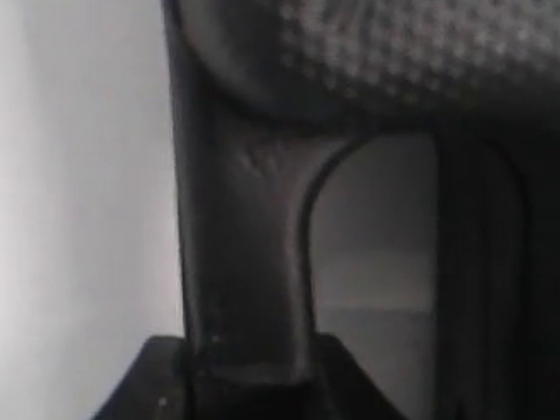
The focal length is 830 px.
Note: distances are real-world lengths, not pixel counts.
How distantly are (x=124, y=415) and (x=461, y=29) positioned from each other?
2.11 inches

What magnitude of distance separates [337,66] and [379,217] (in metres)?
0.070

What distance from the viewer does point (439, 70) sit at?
72 mm

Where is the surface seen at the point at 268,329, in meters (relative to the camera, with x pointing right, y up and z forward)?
(-0.001, -0.014, 0.099)

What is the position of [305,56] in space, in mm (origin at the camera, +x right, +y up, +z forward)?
(2, 13, 70)

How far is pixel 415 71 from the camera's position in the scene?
7.2cm

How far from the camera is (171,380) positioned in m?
0.100

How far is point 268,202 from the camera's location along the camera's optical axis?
0.095 m

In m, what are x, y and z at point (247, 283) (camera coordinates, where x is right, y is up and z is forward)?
(-0.004, -0.009, 0.098)

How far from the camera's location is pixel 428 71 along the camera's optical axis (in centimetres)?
7.2

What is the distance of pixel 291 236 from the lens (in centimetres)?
9.7

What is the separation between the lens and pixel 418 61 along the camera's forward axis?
0.072m

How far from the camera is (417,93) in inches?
2.88

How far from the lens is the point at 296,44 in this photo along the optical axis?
0.070 m

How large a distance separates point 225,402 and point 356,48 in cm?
4.9
